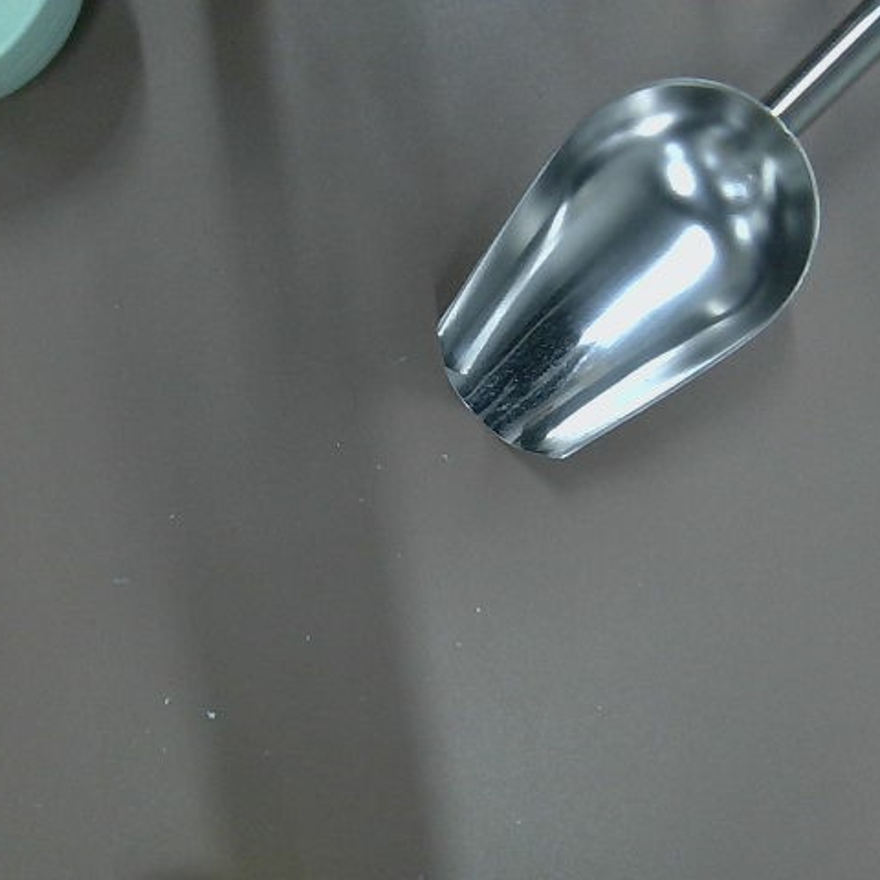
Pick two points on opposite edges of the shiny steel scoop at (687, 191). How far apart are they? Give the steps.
Real size ≈ 9.4 cm
Endpoints: (603, 107), (792, 296)
Size in pixels = sqrt((792 - 603)^2 + (296 - 107)^2) = 267 px
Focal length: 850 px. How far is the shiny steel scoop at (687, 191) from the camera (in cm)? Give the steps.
Depth = focal length * real size / size in pixels = 850 * 9.4 / 267 = 29.9 cm
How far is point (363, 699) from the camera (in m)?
0.345
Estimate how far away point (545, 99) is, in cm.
33.9
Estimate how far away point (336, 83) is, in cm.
34.3
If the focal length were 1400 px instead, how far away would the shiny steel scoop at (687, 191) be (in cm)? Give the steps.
Depth = focal length * real size / size in pixels = 1400 * 9.4 / 267 = 49.3 cm
